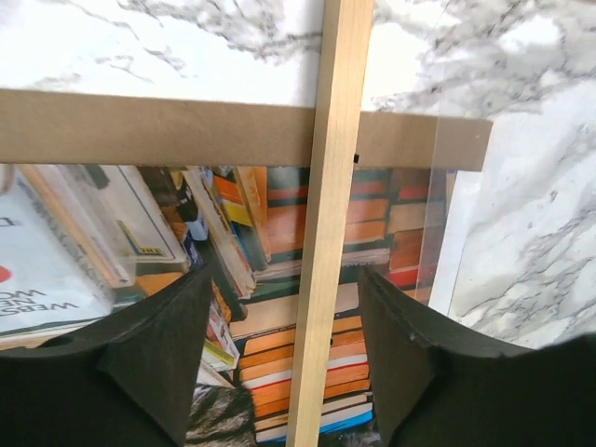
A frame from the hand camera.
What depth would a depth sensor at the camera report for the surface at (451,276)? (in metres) 0.234
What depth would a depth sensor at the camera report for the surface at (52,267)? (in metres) 0.157
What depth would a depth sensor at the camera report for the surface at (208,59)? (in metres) 0.152
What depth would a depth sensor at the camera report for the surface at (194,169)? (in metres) 0.162
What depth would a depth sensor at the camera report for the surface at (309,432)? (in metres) 0.225
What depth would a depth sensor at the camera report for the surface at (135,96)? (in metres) 0.147
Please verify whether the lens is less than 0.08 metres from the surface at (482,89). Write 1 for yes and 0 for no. 0
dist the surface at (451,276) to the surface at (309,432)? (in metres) 0.133
